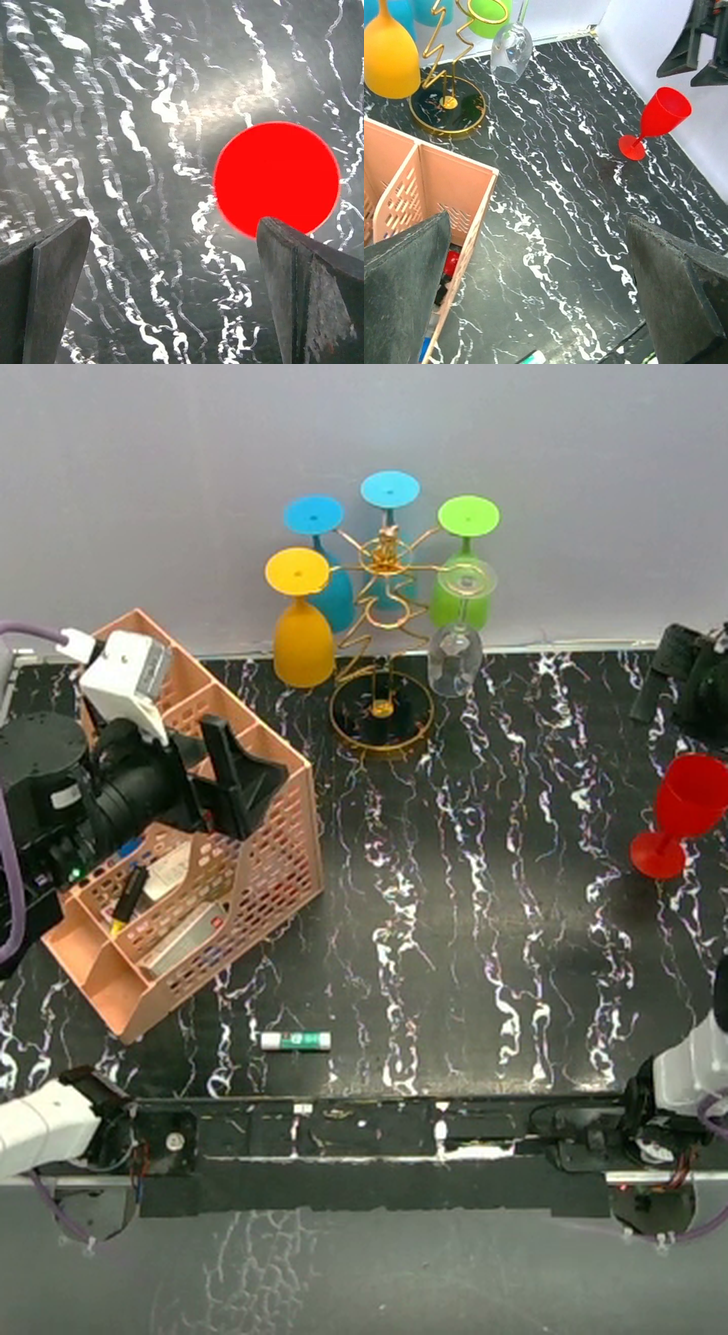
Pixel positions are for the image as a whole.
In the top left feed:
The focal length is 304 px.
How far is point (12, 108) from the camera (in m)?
0.405
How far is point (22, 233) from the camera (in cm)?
44.8
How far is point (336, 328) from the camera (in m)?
0.075
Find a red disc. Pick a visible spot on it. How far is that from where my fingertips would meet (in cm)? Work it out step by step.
Where the fingertips would meet: pixel (170, 222), depth ~ 14.9 cm
Red disc: pixel (276, 177), depth ~ 20.7 cm
Forward = object depth - fingertip depth = 20.7 - 14.9 = 5.8 cm
Right of the fingertips ~ 6.9 cm
Down from the fingertips ~ -2.4 cm
Distance = sqrt(forward**2 + right**2 + down**2) = sqrt(5.8**2 + 6.9**2 + (-2.4)**2) = 9.3 cm
